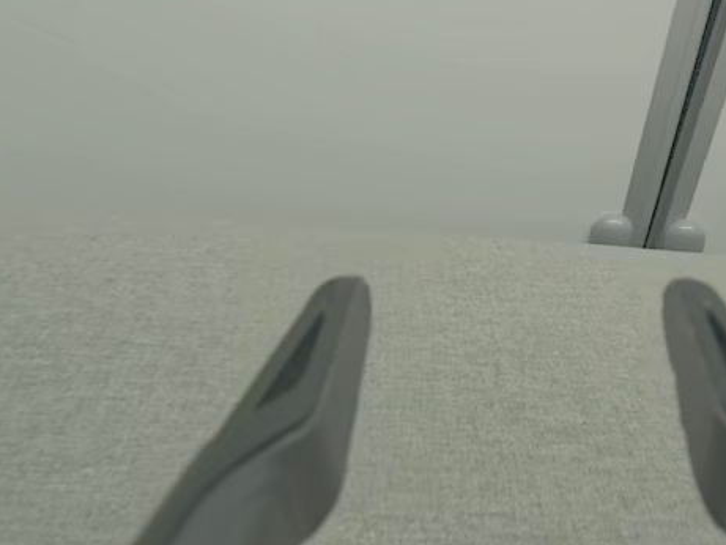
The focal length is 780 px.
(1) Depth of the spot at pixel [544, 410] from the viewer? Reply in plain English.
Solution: Around 26.0 cm.
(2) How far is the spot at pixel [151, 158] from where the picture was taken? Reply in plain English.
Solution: It's about 68.5 cm away.
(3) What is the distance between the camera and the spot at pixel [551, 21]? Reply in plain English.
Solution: Close to 59.0 cm.
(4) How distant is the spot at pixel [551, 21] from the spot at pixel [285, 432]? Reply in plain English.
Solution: ~57.4 cm
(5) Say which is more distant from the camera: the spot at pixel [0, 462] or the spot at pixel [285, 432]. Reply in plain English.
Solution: The spot at pixel [0, 462], by depth.
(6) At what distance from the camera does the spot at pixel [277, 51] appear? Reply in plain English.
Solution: 62.5 cm or so.
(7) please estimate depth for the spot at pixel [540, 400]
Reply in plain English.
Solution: That's 26.4 cm.
